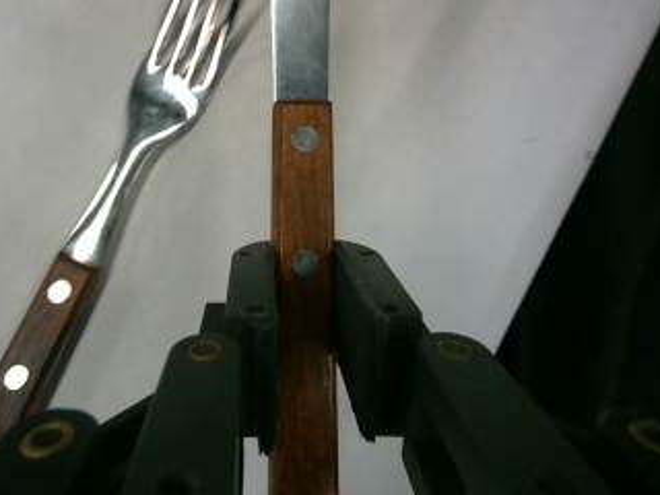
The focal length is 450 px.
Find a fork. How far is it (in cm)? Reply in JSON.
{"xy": [137, 135], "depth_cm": 14.1}
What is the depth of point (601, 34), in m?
0.162
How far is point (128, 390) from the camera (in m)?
0.138
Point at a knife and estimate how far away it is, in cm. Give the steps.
Location: (304, 196)
Edge pixels: (273, 247), (333, 247)
Size in pixels = 333 - 273 = 60 px
True size ≈ 1.2 cm
Distance from the camera = focal length × true size / size in pixels = 450 × 1.2 / 60 = 9.0 cm
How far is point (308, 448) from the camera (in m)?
0.087
